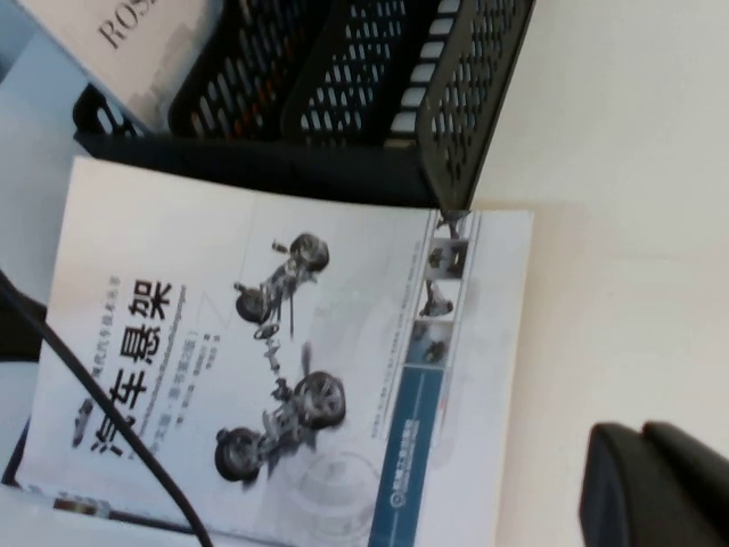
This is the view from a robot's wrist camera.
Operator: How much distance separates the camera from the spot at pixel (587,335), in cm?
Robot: around 37.5 cm
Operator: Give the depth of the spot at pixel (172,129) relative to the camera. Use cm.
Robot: around 44.7 cm
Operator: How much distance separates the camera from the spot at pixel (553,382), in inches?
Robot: around 14.5 in
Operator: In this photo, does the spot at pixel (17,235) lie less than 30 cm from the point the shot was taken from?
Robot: no
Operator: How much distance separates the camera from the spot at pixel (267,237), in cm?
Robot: around 41.5 cm
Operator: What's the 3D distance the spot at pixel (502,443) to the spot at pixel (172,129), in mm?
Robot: around 281 mm
